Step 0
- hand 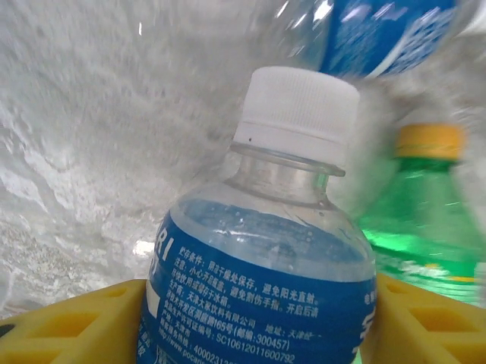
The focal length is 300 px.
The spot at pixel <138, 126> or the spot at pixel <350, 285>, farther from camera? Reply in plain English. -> The spot at pixel <138, 126>, it's more distant.
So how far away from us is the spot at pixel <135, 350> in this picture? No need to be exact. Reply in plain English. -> Around 8 centimeters.
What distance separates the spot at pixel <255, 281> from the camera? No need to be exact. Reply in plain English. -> 6 centimeters or so.
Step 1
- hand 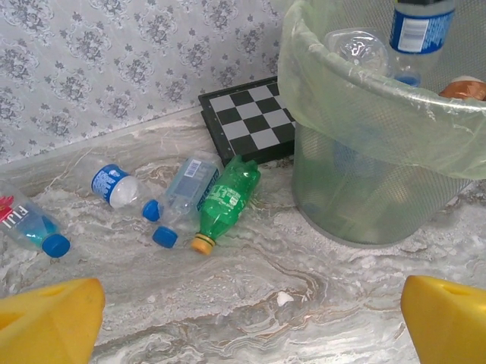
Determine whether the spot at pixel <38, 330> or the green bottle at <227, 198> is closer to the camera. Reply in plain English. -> The spot at pixel <38, 330> is closest.
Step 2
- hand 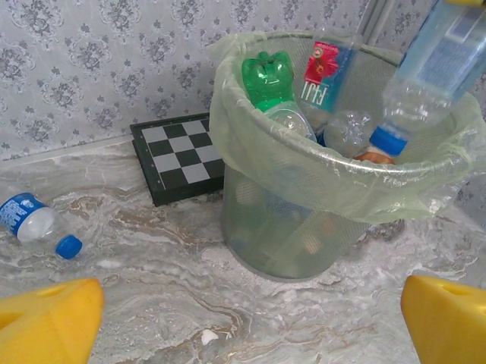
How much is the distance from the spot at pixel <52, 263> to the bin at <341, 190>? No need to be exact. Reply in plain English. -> They're about 41 centimeters apart.
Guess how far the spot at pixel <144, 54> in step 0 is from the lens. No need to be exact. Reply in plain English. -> That's 16 centimeters.
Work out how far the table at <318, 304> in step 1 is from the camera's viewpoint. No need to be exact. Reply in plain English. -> Close to 39 centimeters.
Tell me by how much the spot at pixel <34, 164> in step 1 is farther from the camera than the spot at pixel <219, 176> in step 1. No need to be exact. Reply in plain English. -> It's 8 centimeters farther away.
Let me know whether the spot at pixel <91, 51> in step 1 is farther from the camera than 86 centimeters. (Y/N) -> N
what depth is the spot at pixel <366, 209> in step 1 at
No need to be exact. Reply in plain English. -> The camera is 35 centimeters from the spot at pixel <366, 209> in step 1.
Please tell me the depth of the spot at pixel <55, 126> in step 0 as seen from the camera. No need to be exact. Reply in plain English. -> Looks like 16 centimeters.
